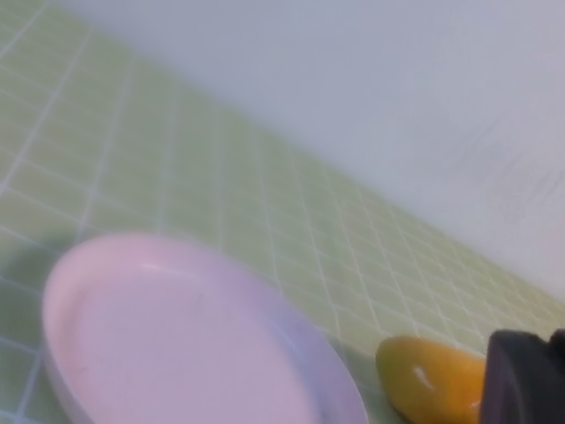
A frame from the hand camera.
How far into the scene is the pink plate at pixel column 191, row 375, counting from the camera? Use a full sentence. Looking through the camera, the pink plate at pixel column 191, row 375 is about 0.340 m away.
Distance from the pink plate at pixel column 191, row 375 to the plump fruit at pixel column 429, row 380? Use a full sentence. The Euclidean distance from the plump fruit at pixel column 429, row 380 to the pink plate at pixel column 191, row 375 measures 0.151 m.
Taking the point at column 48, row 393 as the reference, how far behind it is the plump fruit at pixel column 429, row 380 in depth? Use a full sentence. The offset in depth of the plump fruit at pixel column 429, row 380 relative to the point at column 48, row 393 is 0.120 m.
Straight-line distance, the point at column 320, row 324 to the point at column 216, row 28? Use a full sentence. Going straight from the point at column 320, row 324 to the point at column 216, row 28 covers 0.366 m.
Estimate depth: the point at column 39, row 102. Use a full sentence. The distance between the lens and the point at column 39, row 102 is 0.503 m.
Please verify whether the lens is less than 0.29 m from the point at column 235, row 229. no
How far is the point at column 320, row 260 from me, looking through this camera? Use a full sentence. Looking through the camera, the point at column 320, row 260 is about 0.562 m away.
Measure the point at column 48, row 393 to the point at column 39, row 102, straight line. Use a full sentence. The segment joining the point at column 48, row 393 and the point at column 39, row 102 has a length of 0.282 m.
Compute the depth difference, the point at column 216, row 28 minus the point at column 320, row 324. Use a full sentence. Relative to the camera, the point at column 216, row 28 is deeper than the point at column 320, row 324 by 0.230 m.
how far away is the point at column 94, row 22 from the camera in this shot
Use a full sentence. The camera is separated from the point at column 94, row 22 by 0.697 m.
